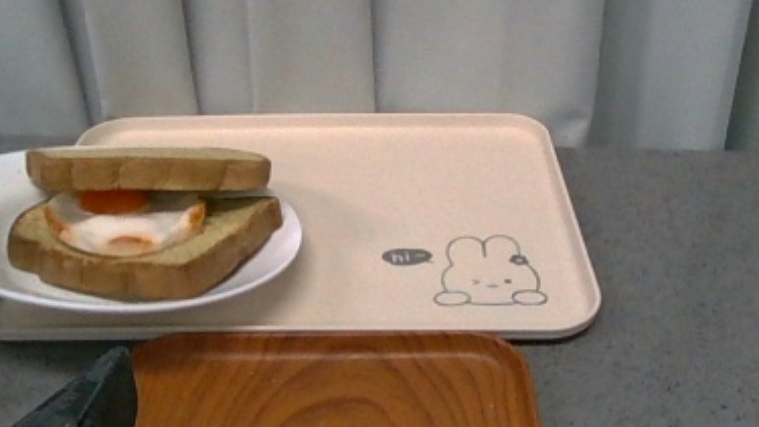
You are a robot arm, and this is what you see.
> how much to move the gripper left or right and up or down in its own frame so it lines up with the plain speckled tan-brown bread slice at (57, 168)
left 0.197 m, then down 0.152 m
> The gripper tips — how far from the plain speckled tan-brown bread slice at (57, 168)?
approximately 0.413 m
